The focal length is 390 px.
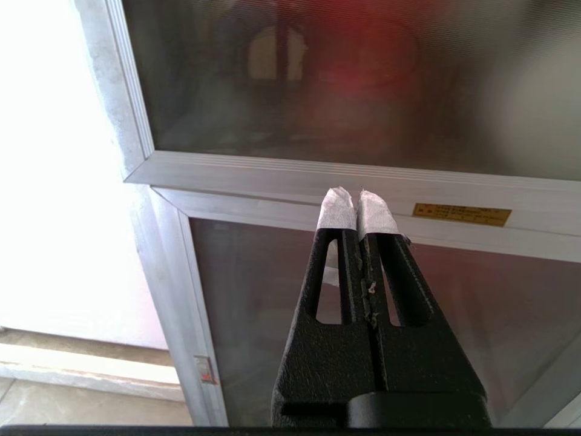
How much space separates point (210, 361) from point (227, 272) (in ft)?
0.77

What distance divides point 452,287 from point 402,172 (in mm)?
188

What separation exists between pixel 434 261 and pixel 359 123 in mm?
196

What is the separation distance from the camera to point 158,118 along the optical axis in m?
0.40

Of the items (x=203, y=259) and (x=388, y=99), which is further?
(x=203, y=259)

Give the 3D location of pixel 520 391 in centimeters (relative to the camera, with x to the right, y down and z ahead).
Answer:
(39.5, 29.9, 63.7)

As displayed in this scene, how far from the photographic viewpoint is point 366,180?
386 millimetres

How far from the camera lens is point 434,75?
0.33 m

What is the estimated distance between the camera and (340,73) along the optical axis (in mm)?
340

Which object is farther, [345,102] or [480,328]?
[480,328]

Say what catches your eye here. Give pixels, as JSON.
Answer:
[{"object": "fire hydrant cabinet", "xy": [417, 176]}]

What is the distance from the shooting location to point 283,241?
1.496ft

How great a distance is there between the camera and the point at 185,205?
1.401ft

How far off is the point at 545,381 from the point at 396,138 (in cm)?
52.8

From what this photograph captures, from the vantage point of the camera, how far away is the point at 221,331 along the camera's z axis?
23.64 inches

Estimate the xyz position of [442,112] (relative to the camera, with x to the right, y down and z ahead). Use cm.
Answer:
(13.7, -9.5, 34.3)

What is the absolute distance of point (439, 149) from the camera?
0.36 meters
